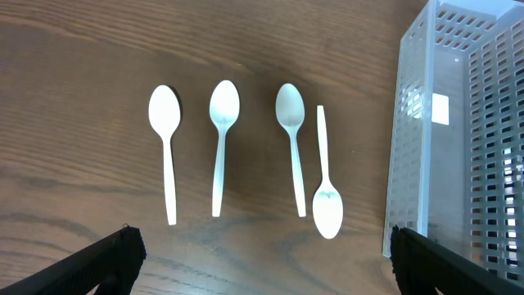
Question: Does dragging the white plastic spoon at [164, 107] leftward take it away from the middle of the image?
Answer: yes

Question: Which of the image's two halves, right or left, should you print if you want the part of the white basket at [455, 183] out of the print?
Answer: left

Question: Which side of the photo is the white plastic spoon at [164, 107] not on, right or left?
Answer: right

